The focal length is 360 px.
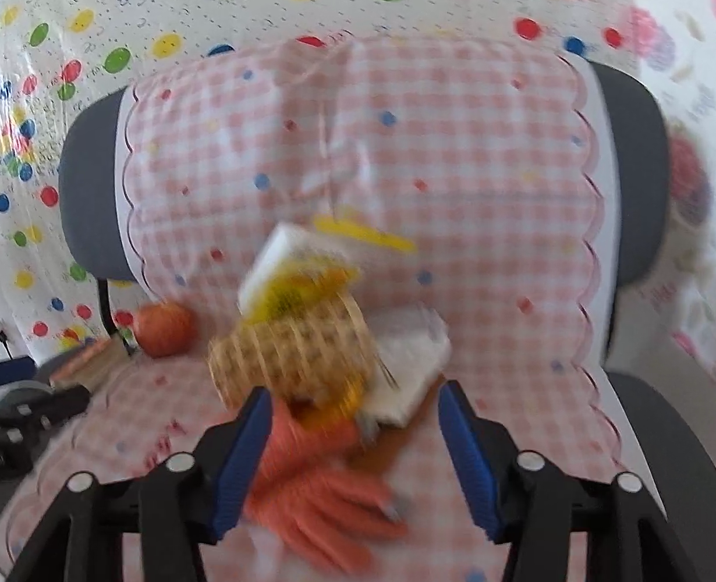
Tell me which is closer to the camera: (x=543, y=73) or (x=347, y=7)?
(x=543, y=73)

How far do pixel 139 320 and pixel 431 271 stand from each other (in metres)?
0.35

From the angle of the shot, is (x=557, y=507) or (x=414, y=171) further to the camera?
(x=414, y=171)

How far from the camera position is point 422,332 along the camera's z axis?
1.161ft

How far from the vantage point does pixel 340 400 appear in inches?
10.75

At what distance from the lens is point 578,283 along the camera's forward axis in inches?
13.27

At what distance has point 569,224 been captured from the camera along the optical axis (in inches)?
12.60

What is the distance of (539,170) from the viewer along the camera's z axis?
0.31 m

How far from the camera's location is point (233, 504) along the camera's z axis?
69 millimetres

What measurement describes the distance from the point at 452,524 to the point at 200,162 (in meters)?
0.41

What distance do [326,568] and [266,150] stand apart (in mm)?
348

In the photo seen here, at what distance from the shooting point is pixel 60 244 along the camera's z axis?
533 mm

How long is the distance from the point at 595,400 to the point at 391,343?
231 mm

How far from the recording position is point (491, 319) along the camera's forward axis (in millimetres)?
373

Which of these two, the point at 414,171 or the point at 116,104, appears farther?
the point at 116,104

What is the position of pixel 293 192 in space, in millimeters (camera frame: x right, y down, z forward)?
(-61, -95, 333)

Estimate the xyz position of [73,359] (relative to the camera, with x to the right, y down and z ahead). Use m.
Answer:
(-0.387, 0.089, 0.368)
